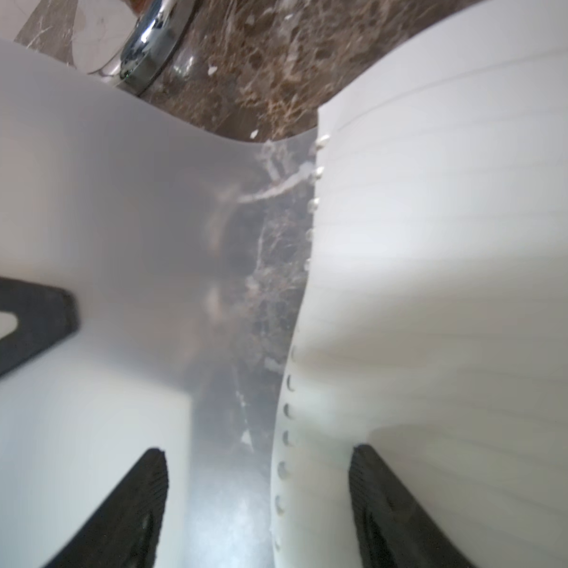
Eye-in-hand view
**Question:** How far left or right of the fingertips is the lined page @ x=504, y=341? (in cm)
**Answer:** Probably 6.4 cm to the right.

**Question:** How far forward until the jaws are level with the lined page @ x=504, y=341? (in cm)
**Answer:** It's 0.6 cm.

**Question:** In the image, to point at the lined page @ x=504, y=341, up or down for the end effector?
**Answer:** Looks like up.

